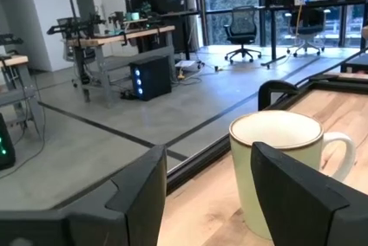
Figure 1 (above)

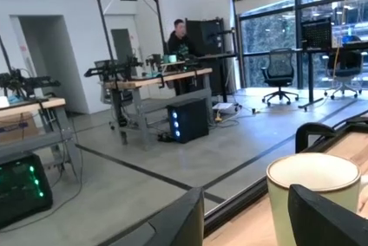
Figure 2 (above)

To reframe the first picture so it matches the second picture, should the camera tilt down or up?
up

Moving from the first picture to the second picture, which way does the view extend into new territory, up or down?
up

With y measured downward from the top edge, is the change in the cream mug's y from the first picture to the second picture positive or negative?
positive

